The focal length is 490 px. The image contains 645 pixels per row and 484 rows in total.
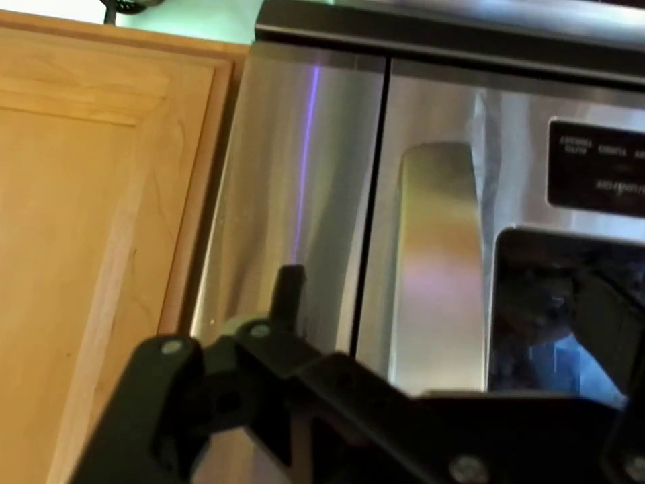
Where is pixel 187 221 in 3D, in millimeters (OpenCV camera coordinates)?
(-92, -14, 341)

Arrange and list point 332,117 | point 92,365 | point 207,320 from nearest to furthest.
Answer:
1. point 207,320
2. point 332,117
3. point 92,365

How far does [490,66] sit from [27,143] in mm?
326

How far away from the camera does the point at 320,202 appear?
0.26m

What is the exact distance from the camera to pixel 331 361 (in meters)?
0.10

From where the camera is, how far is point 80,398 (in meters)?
0.32

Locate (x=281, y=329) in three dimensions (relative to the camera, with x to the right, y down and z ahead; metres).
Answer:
(-0.010, 0.021, 0.117)

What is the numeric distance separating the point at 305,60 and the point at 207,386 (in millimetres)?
231

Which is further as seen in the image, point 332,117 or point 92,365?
point 92,365

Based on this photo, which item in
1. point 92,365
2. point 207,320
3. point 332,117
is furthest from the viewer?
point 92,365

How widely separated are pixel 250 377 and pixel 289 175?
0.17 meters

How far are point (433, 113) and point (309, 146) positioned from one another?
0.07 meters

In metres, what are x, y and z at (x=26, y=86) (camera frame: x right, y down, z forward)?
(-0.217, -0.114, 0.375)

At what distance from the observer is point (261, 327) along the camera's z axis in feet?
0.38

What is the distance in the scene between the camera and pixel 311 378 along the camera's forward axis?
0.09 m

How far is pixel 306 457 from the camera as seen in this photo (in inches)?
3.98

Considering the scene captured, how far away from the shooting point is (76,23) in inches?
15.34

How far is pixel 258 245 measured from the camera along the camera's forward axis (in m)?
0.25

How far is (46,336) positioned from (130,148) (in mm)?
139

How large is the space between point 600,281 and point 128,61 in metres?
0.36

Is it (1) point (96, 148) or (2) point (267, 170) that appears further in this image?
(1) point (96, 148)

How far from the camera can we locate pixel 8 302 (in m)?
0.34

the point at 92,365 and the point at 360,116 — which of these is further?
the point at 92,365
